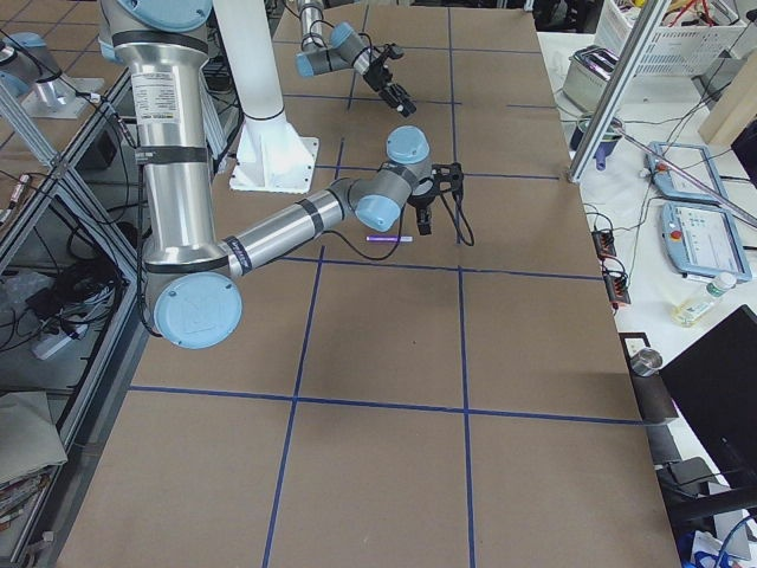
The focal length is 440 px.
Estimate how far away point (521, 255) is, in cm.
126.9
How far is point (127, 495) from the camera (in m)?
0.909
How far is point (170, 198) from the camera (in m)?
0.595
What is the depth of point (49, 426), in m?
1.666
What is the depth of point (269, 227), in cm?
82.6
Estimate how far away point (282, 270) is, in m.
1.232
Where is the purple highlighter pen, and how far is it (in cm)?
(381, 239), 129.2 cm
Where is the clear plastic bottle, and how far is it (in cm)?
(688, 311), 120.8 cm
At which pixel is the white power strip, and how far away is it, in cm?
(41, 349), 186.8 cm
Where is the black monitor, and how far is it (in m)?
(712, 385), 0.858 m
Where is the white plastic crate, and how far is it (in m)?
(688, 33), 1.830 m
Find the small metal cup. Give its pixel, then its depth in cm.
(646, 362), 108.6 cm
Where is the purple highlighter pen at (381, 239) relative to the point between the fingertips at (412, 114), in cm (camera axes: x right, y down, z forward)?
-9.5, 39.1, -5.4
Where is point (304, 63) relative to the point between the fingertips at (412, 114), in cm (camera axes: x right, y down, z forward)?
-33.8, -17.4, 3.6
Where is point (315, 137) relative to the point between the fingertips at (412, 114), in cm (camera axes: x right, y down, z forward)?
-32.9, 0.6, 21.0
